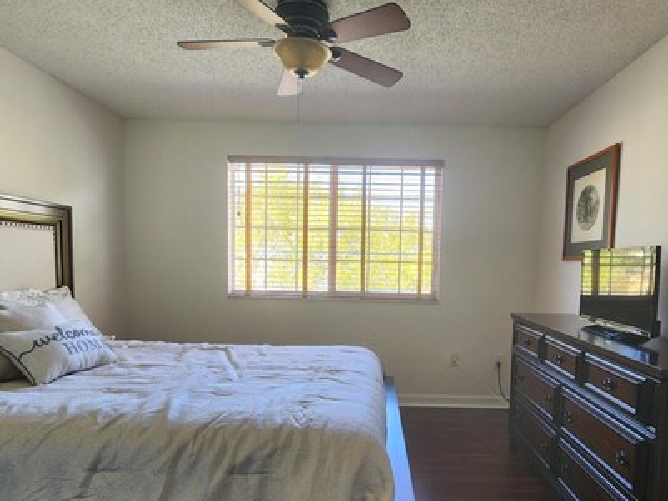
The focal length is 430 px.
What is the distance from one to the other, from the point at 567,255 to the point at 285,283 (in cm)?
226

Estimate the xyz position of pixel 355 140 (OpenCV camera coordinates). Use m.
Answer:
(0.20, -0.89, 3.75)

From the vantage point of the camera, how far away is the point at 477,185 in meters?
3.69

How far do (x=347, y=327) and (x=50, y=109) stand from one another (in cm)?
259

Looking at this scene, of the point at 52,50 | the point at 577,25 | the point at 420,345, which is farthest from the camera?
the point at 420,345

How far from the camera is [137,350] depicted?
8.33 ft

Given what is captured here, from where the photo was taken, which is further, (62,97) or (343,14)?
(62,97)

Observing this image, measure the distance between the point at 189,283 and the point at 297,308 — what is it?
0.97 m

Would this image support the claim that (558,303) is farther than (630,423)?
Yes

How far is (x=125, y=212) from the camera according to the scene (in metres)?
3.91

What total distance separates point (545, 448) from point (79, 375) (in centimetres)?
235

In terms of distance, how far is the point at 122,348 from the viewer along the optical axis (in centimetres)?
257

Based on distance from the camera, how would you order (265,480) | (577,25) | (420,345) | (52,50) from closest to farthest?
1. (265,480)
2. (577,25)
3. (52,50)
4. (420,345)

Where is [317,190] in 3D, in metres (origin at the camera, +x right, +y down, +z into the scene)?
(-0.12, -0.48, 3.79)

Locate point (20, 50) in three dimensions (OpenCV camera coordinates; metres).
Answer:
(-1.77, -1.11, 2.79)

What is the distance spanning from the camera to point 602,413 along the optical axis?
5.45 ft

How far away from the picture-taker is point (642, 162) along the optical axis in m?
2.29

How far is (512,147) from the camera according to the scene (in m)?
3.68

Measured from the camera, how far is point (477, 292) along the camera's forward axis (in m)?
3.66

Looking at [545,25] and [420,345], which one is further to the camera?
[420,345]

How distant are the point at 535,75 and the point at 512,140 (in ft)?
3.39

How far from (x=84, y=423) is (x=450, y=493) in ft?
5.97

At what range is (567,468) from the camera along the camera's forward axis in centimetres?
191
